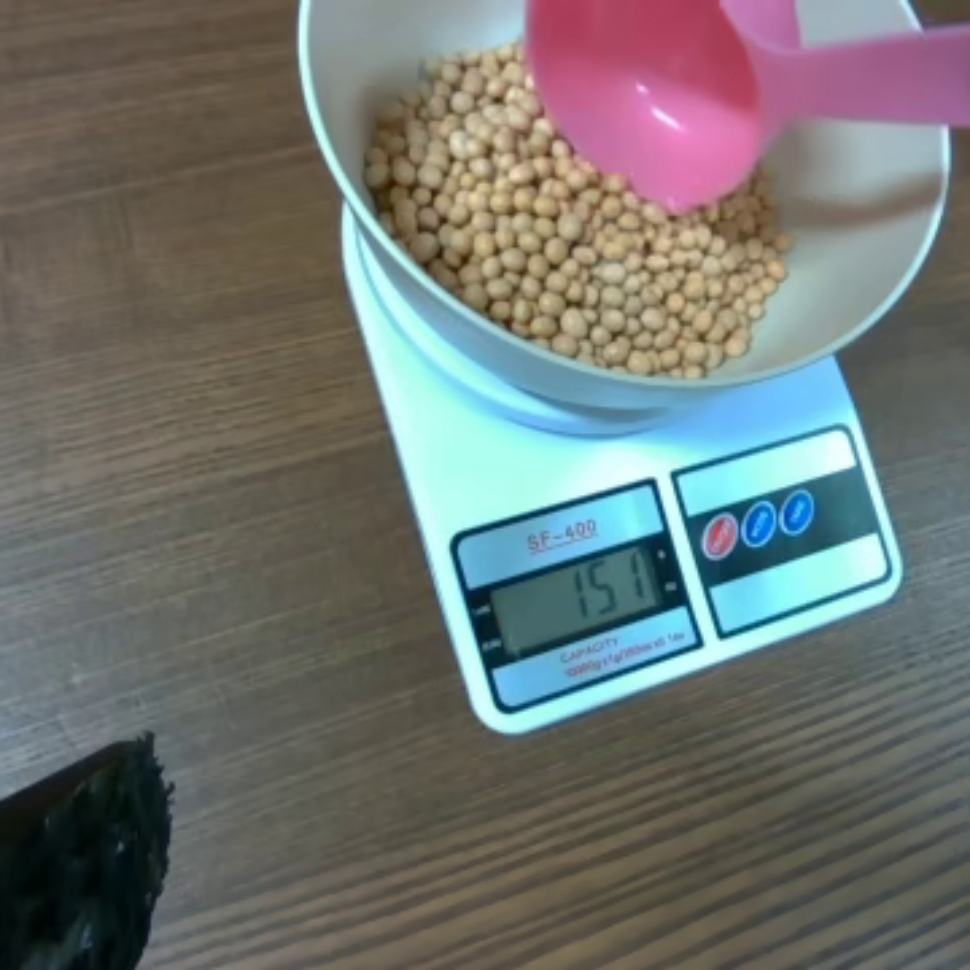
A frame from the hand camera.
Prompt: Please tell me if, in the camera image, the end effector must shift up or down to be aimed at the white bowl @ [863, 173].
Response: up

Prompt: Compute the x-y correction (tool frame, no approach) needed to point the gripper at the pink scoop @ [677, 79]. Use mm.
Response: right 23, up 67

Prompt: Determine if the end effector, advanced 300 millimeters along its pointing direction, would still be short of the scale @ [653, 540]. True or false?
Response: false

